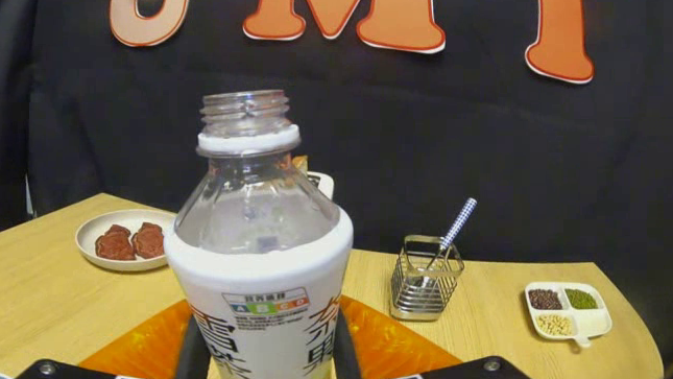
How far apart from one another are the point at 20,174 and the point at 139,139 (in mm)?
567

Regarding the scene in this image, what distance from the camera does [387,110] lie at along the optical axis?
537 millimetres

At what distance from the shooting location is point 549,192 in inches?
20.96

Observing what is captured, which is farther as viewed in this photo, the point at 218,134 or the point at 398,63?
the point at 398,63

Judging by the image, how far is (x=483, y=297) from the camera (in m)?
0.465

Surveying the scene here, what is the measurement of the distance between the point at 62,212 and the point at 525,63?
3.061ft

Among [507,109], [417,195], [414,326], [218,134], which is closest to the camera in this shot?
[218,134]

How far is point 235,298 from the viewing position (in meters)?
0.086

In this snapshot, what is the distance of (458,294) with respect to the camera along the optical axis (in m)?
0.472

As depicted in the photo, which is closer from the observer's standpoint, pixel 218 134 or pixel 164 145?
pixel 218 134

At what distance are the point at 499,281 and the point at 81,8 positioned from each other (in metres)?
1.186

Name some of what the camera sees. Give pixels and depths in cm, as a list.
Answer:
- bottle [263,290]: 8.6 cm
- orange coaster [399,348]: 10.7 cm
- desk [13,290]: 29.5 cm

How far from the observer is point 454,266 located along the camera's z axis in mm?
442

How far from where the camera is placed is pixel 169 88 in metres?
0.617

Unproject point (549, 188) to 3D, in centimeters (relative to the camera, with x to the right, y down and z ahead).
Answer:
(38.6, 0.9, 53.0)

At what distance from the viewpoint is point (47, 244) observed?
0.426 m

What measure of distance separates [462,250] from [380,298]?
229mm

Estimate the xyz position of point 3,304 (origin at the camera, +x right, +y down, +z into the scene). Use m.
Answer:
(-0.419, 0.199, 0.262)
